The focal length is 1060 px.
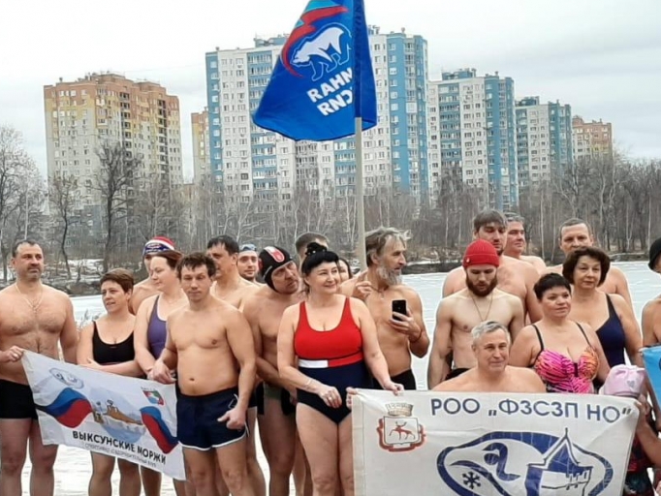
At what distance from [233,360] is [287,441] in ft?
2.30

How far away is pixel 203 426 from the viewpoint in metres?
6.13

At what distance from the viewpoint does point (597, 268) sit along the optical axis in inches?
247

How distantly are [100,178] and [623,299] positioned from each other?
63.4 metres

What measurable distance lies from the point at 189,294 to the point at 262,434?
1079mm

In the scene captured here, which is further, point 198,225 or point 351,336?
point 198,225

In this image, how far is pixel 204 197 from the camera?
236 feet

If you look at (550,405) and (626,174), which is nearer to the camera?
(550,405)

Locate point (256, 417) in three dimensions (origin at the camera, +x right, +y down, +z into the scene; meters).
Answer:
(-0.48, 1.10, 6.89)

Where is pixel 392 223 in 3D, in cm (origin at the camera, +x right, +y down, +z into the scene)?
(426, -171, 7344)

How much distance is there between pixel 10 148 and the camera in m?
63.5

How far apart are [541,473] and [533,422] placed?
266 millimetres

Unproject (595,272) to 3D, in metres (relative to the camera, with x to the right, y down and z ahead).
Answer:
(1.57, 0.15, 6.26)

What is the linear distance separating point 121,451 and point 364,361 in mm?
1884

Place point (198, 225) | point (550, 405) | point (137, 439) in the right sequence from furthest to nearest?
1. point (198, 225)
2. point (137, 439)
3. point (550, 405)

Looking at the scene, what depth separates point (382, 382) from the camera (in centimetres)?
584

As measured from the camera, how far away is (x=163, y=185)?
72715 millimetres

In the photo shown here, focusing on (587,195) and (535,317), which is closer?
(535,317)

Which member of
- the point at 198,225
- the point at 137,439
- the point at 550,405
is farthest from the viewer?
the point at 198,225

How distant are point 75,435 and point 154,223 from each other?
58.6 m

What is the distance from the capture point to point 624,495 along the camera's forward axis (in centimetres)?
566

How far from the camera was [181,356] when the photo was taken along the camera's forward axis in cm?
624

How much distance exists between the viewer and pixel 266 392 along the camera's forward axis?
6.61 metres
